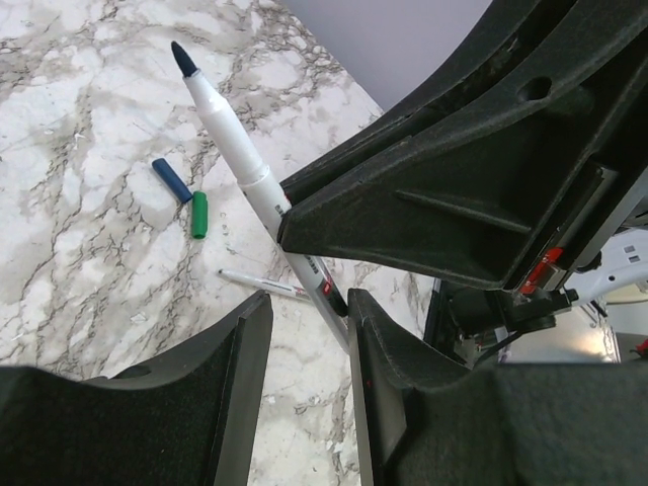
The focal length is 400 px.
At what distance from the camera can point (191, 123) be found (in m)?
0.382

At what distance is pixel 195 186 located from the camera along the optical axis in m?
0.358

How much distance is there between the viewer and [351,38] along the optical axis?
60.7 centimetres

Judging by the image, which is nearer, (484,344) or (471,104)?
(471,104)

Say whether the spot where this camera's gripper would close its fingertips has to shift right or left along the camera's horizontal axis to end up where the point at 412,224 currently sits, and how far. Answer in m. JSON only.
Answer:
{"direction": "right", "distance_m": 0.034}

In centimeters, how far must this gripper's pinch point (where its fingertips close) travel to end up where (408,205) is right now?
5.3

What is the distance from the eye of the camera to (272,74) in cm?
49.3

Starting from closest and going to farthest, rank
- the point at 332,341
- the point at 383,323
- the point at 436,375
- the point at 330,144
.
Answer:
the point at 436,375
the point at 383,323
the point at 332,341
the point at 330,144

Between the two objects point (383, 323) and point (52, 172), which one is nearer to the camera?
point (383, 323)

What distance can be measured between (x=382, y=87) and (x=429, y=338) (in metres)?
0.408

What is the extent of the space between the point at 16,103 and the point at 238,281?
0.210 m

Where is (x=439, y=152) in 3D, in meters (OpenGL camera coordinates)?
(0.031, 0.027, -0.111)

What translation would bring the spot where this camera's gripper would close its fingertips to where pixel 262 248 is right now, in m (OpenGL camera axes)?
(-0.055, 0.018, -0.229)

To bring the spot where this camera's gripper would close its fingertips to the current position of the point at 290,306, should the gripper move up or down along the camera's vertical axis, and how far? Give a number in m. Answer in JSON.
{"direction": "down", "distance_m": 0.036}

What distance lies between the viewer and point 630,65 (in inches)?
4.11

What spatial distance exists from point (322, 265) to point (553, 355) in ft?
2.284

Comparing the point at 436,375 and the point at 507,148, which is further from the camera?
the point at 507,148

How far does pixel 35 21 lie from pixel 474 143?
38.2 cm

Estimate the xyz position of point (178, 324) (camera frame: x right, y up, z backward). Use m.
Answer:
(-0.113, -0.058, -0.300)

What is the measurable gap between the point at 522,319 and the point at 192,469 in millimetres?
442

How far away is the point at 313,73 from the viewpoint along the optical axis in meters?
0.551

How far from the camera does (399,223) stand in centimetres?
12.5

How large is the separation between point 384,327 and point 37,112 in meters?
0.325

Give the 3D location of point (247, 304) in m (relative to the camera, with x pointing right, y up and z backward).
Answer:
(-0.025, -0.018, -0.125)

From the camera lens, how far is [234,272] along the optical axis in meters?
0.342

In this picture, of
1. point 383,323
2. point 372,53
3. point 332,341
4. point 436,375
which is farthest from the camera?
point 372,53

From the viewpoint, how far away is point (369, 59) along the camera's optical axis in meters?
0.621
